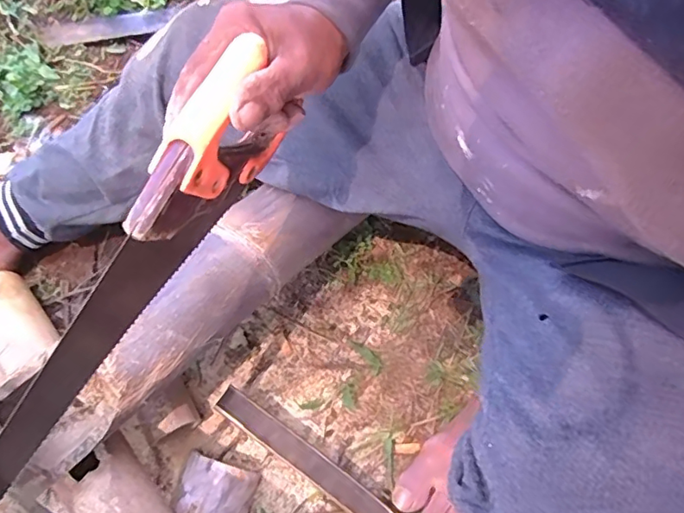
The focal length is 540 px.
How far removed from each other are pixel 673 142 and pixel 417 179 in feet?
0.849

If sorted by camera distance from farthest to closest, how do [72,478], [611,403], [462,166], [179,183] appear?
[72,478] > [462,166] > [179,183] > [611,403]

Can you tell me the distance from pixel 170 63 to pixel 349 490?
17.83 inches

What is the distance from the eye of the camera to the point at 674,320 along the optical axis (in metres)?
0.253

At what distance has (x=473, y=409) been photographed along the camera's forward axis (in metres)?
0.561

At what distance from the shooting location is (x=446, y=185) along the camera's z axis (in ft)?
1.407

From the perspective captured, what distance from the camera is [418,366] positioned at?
61.3 cm

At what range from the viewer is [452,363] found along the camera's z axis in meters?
0.606

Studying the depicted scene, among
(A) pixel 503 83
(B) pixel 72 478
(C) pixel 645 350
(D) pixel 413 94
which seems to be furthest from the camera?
(B) pixel 72 478

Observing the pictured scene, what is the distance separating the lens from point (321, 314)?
0.637 meters

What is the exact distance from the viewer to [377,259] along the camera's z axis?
0.655 meters

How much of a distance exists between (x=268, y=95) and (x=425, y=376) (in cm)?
39.5

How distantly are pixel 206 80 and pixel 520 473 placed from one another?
0.266 m

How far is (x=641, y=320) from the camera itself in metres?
0.261

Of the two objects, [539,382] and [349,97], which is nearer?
[539,382]

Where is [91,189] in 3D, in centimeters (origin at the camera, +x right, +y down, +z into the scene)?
(-28.4, -7.7, 59.9)

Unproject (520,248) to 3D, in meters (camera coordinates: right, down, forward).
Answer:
(0.122, -0.007, 0.371)

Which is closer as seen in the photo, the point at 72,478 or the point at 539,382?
the point at 539,382

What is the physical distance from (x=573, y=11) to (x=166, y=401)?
0.508 m

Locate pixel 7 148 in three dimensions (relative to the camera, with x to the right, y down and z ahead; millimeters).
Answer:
(-477, -154, 748)

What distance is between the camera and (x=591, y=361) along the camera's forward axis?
0.797ft

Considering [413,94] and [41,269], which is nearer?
[413,94]

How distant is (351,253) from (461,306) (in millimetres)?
143
